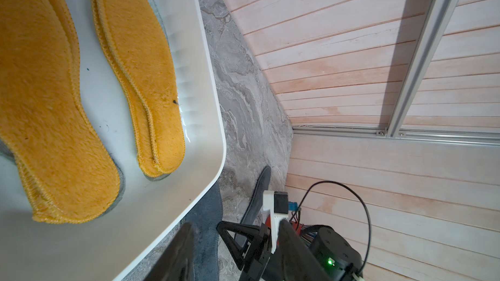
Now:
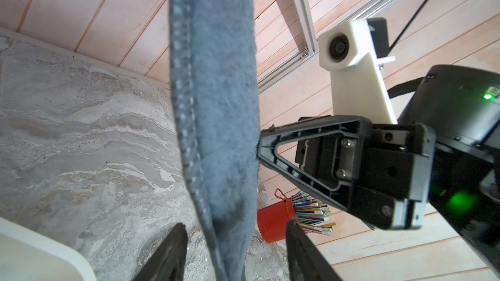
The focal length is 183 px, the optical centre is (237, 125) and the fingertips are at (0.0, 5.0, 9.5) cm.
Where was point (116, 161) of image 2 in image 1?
[232, 112]
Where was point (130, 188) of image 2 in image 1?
[230, 132]
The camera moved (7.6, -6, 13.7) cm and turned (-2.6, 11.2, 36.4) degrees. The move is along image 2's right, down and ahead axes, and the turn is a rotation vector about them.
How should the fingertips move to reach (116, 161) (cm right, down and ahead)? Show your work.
Match in image 1: (232, 112)
Lens distortion: small
With the camera's turn undone = (232, 112) rotated by (2.6, -11.2, -36.4) degrees = (188, 121)
Parallax in x = 188 - 116 = 72 px
Pixels from centre = 188 - 237 = -49 px
Depth = (focal length * move right - pixels from centre * move ahead) / parallax = (183 * 7.6 - (-49) * 13.7) / 72 = (1390.8 - (-671.3)) / 72 = 2062.1 / 72 = 28.6 cm
Right of the camera: about -18.8 cm
Down from the camera: about 5.3 cm
Offset = (right, down, depth) - fingertips = (-18.8, 5.3, 28.6) - (0.0, 5.0, 9.5) = (-18.8, 0.3, 19.1) cm
Between the fingers? no
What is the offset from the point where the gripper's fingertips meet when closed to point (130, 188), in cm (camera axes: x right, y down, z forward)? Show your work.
Match in image 1: (230, 132)
Lens distortion: small
With the camera's turn undone = (230, 132) rotated by (2.6, -11.2, -36.4) degrees = (199, 138)
Parallax in x = 199 - 130 = 69 px
Pixels from centre = 199 - 237 = -38 px
Depth = (focal length * move right - pixels from centre * move ahead) / parallax = (183 * 7.6 - (-38) * 13.7) / 69 = (1390.8 - (-520.6)) / 69 = 1911.4 / 69 = 27.7 cm
Right of the camera: about -16.2 cm
Down from the camera: about 9.0 cm
Offset = (right, down, depth) - fingertips = (-16.2, 9.0, 27.7) - (0.0, 5.0, 9.5) = (-16.2, 4.0, 18.2) cm
Between the fingers? no
